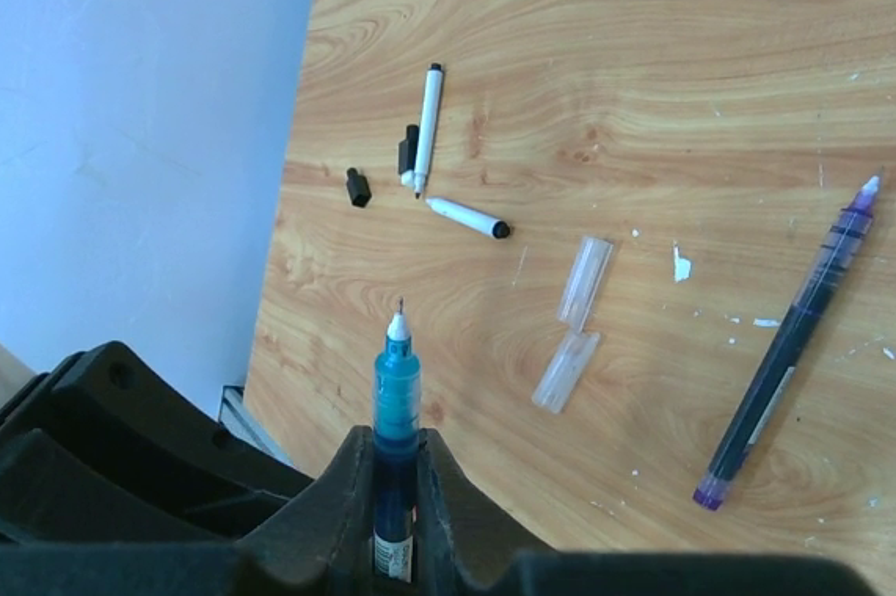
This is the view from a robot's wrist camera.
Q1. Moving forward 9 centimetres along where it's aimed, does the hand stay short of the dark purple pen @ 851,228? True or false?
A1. false

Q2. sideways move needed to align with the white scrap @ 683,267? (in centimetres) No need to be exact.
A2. 12 centimetres right

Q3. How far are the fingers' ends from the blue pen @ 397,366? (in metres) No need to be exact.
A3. 0.03 metres

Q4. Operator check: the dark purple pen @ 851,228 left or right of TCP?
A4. right

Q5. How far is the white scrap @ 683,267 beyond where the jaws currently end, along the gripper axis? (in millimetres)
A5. 105 millimetres

